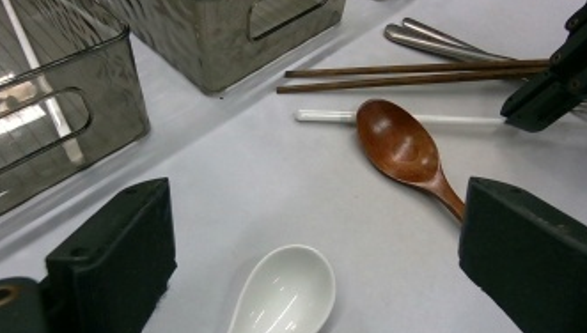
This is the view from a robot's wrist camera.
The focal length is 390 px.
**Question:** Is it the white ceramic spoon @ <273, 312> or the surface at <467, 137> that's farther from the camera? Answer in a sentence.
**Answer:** Measured from the camera, the farther of the white ceramic spoon @ <273, 312> and the surface at <467, 137> is the surface at <467, 137>.

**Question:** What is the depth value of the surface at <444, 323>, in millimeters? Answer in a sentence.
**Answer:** The surface at <444, 323> appears at a camera distance of 201 mm.

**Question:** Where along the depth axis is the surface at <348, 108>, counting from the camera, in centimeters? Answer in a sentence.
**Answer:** The distance between the lens and the surface at <348, 108> is 28.3 cm.

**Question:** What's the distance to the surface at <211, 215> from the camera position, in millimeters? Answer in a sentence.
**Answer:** The estimated depth of the surface at <211, 215> from the camera is 221 mm.

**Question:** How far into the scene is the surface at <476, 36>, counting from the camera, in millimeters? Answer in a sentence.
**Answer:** The camera is separated from the surface at <476, 36> by 351 mm.

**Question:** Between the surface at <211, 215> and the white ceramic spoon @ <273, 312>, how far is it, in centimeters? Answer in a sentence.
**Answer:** A string stretched from the white ceramic spoon @ <273, 312> to the surface at <211, 215> would measure 6.8 cm.

